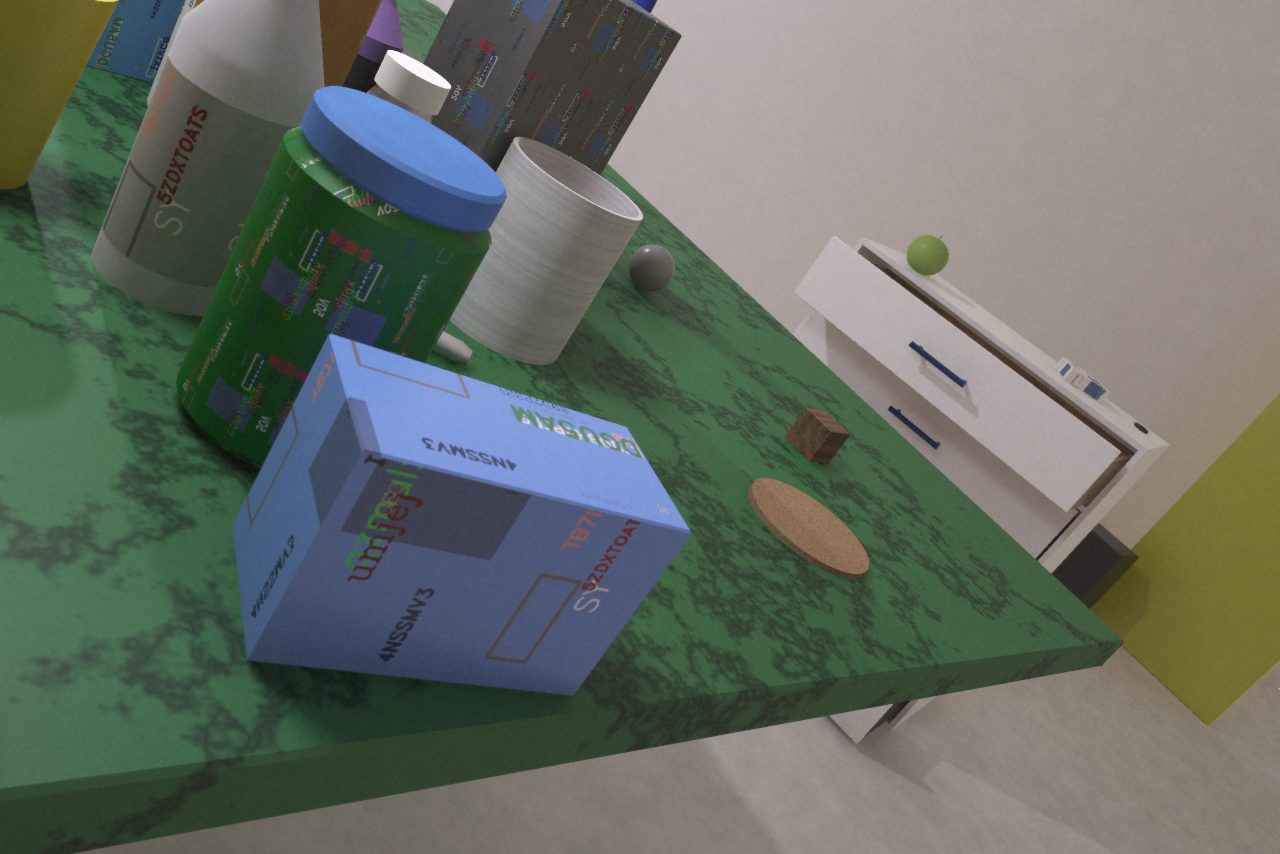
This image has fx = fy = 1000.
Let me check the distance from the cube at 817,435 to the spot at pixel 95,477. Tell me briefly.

The distance is about 51.1cm.

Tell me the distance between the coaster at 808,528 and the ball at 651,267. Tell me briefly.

Around 31.9cm, point to point.

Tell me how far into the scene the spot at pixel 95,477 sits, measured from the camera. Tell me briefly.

Estimated at 32.2cm.

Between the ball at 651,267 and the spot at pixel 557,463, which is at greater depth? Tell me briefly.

the ball at 651,267

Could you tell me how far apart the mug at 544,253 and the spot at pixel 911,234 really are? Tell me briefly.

Around 266.1cm.

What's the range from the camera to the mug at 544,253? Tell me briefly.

Around 55.9cm.

